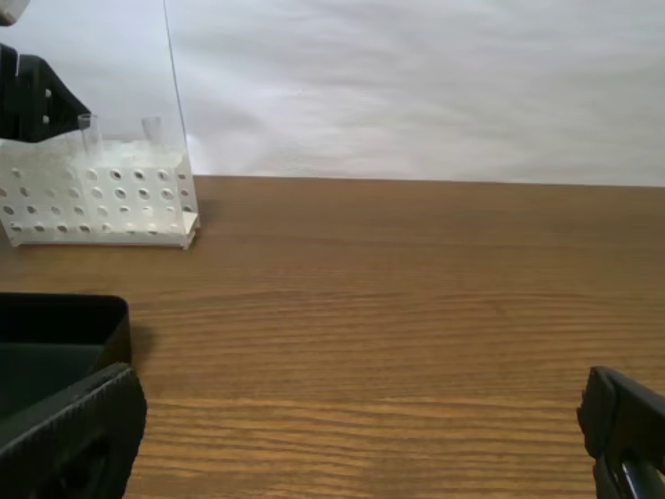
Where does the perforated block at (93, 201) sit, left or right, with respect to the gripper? left
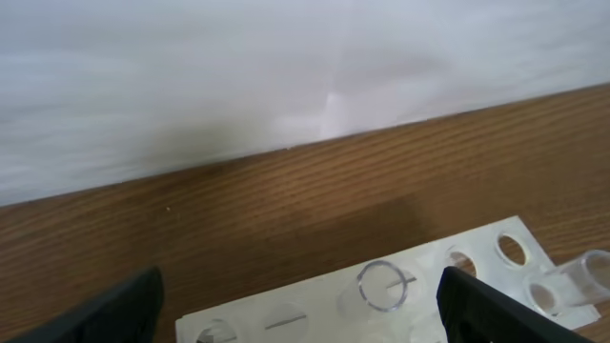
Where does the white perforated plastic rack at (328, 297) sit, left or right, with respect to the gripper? right
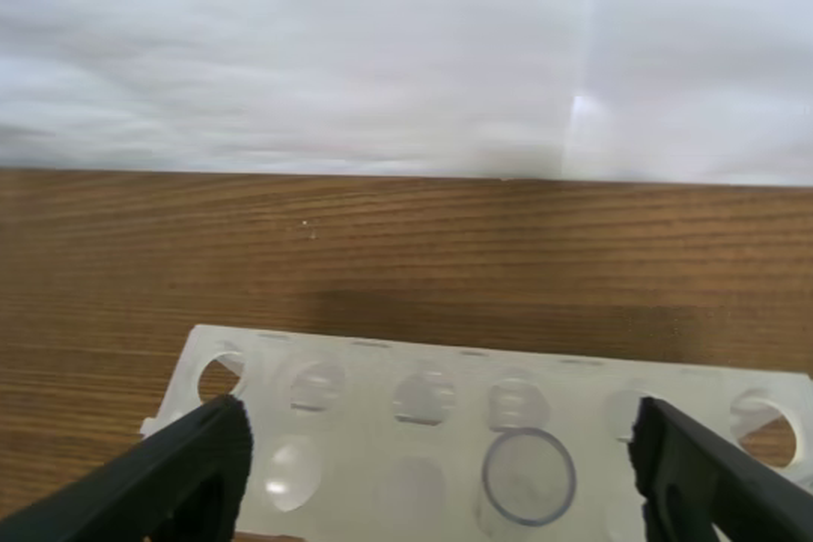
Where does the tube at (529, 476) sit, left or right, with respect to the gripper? right
